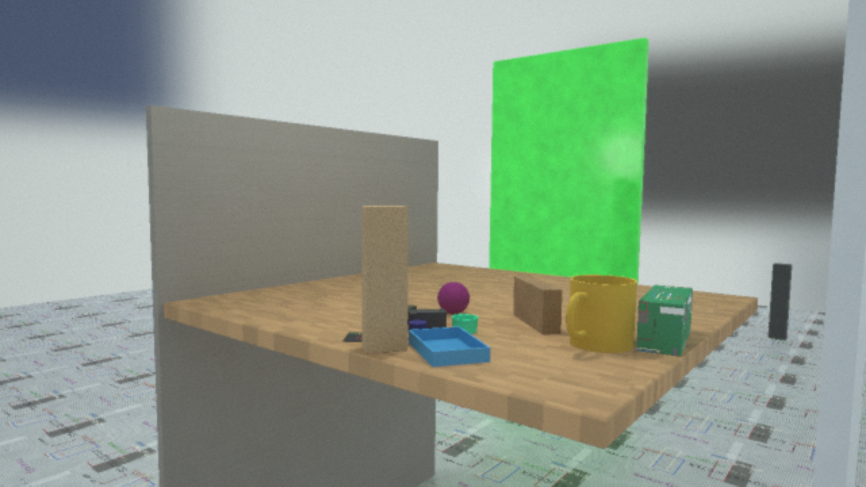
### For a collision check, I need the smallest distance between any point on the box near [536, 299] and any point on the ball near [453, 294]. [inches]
3

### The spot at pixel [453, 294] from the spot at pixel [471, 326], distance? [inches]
5

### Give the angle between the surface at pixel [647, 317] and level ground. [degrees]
90

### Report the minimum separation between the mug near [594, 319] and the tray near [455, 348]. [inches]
4

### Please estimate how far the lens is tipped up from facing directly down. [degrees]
85

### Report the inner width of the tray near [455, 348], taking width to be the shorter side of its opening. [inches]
3

